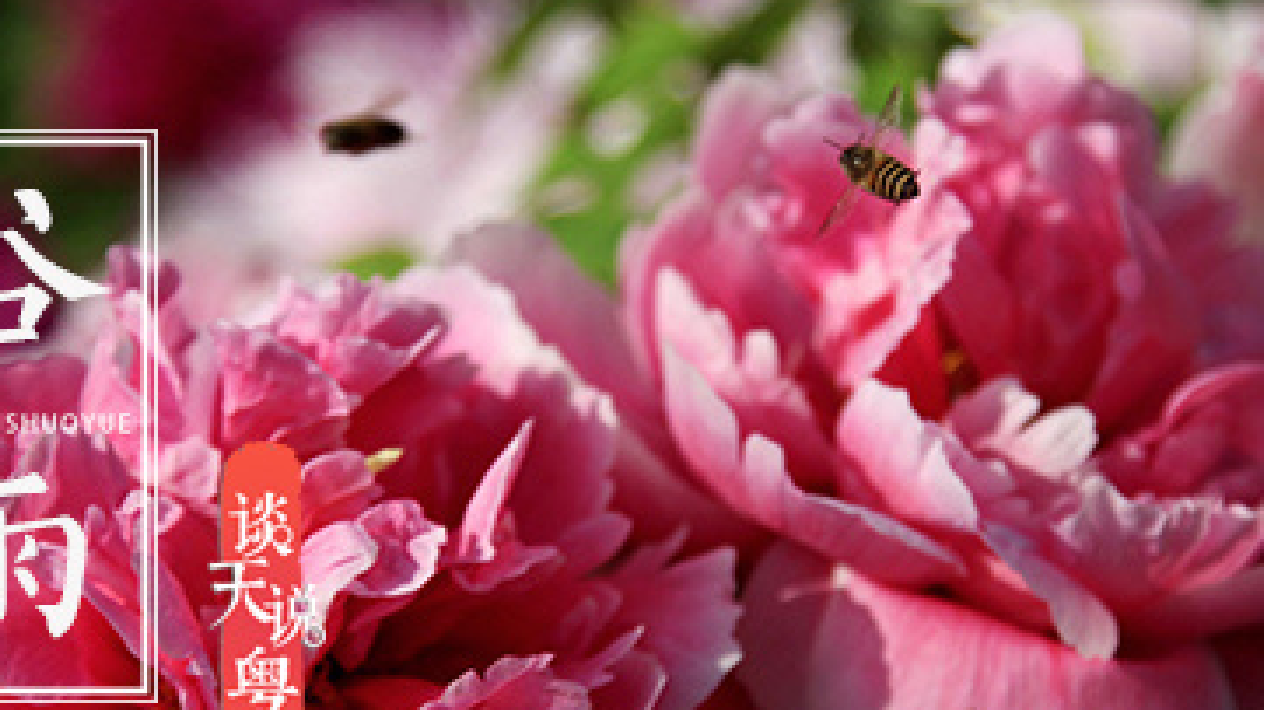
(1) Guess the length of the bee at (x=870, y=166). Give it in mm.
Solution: 25
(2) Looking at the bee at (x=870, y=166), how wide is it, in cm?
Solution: 1.5
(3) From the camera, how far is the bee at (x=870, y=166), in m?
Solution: 0.498
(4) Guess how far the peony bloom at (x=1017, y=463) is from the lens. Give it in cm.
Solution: 48.6
